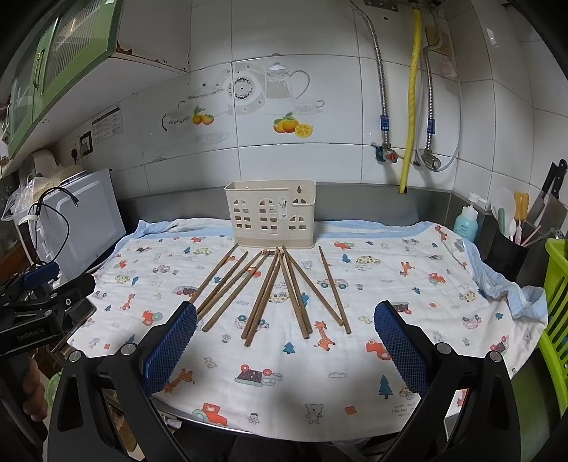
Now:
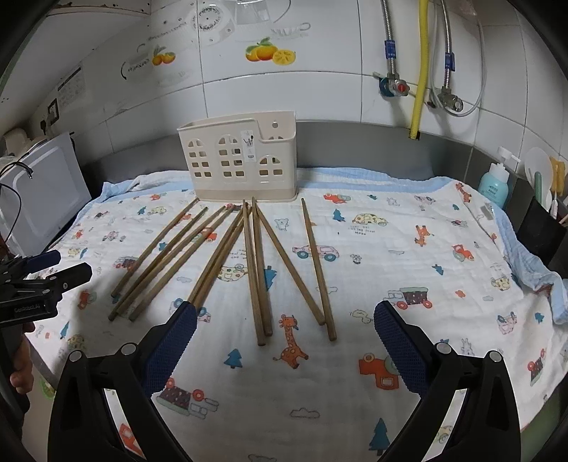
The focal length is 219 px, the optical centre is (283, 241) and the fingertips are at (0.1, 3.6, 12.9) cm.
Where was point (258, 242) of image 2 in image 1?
[293, 277]
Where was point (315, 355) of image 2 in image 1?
[339, 342]
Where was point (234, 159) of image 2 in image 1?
[270, 217]
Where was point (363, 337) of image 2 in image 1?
[367, 331]
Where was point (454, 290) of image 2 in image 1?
[428, 302]
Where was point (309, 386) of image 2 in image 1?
[338, 360]
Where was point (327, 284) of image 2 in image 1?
[342, 302]
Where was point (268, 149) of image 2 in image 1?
[297, 210]
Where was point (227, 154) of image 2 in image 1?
[265, 213]
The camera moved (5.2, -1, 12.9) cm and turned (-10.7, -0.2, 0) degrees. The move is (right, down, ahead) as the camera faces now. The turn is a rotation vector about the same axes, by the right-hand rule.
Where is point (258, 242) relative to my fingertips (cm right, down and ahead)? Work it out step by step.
Match in image 1: (293, 277)
Lens distortion: small
Without the rotation = (293, 277) rotated by (10.7, 0.2, 0) degrees = (294, 236)
Disparity in x = 294 - 258 = 36 px
Pixels from centre = 294 - 283 = 11 px
Depth = (focal length × move right - pixels from centre × move ahead) / disparity = (219 × 5.2 - 11 × 12.9) / 36 = (1138.8 - 141.9) / 36 = 996.9 / 36 = 27.7 cm
Right of the camera = (x - centre x) × depth / focal length = (258 - 283) × 27.7 / 219 = -3.2 cm
Down from the camera = (y - centre y) × depth / focal length = (242 - 241) × 27.7 / 219 = 0.1 cm
Offset = (right, down, depth) - fingertips = (-3.2, 0.1, 27.7) - (0.1, 3.6, 12.9) = (-3.3, -3.5, 14.8) cm
Between the fingers? no
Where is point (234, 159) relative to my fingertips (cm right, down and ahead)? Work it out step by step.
Match in image 1: (270, 217)
Lens distortion: too large to triangulate
Depth ≈ 32.1 cm
Right of the camera ≈ -7.8 cm
Down from the camera ≈ -12.9 cm
Offset = (right, down, depth) - fingertips = (-7.8, -12.9, 32.1) - (0.1, 3.6, 12.9) = (-7.9, -16.5, 19.2) cm
Between the fingers? no
